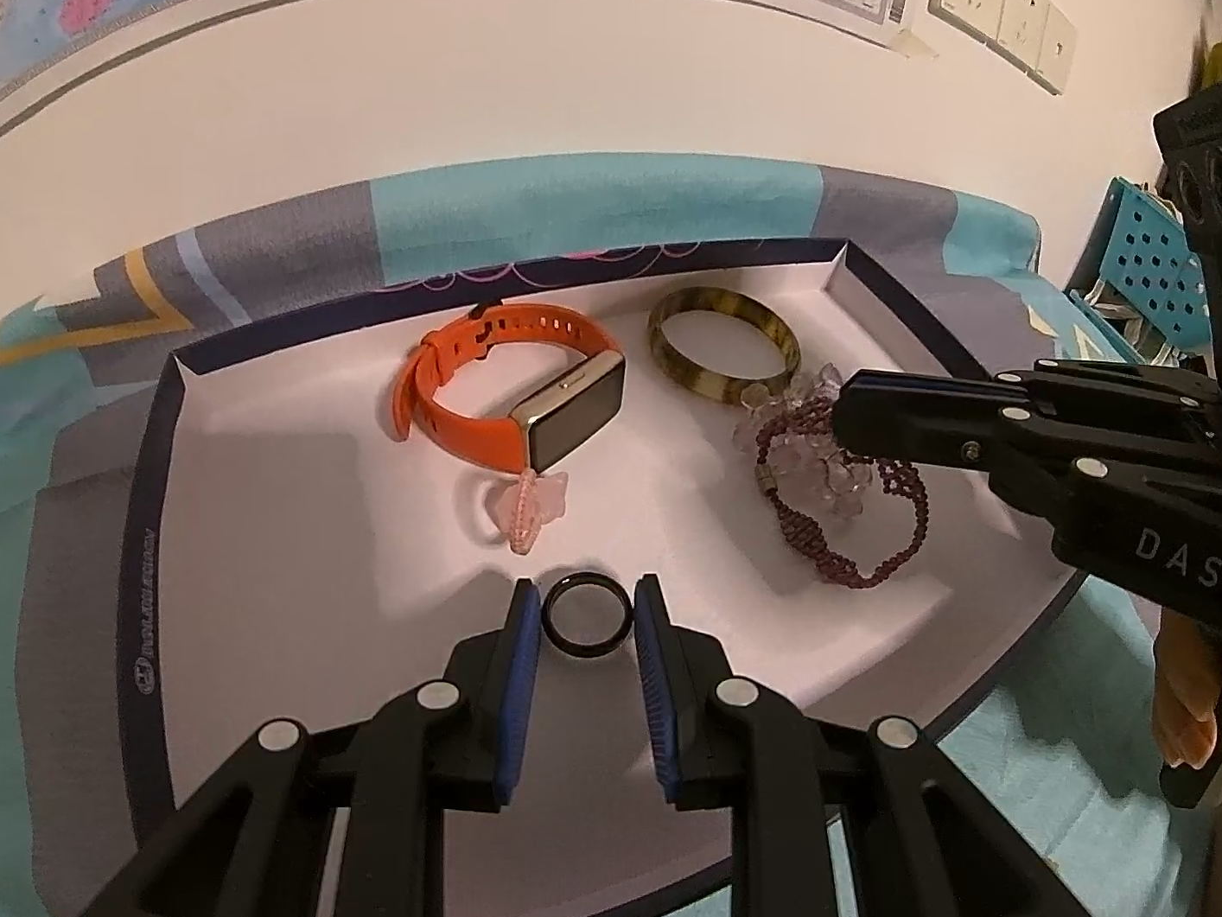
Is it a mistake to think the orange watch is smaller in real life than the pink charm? yes
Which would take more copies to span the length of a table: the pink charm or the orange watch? the pink charm
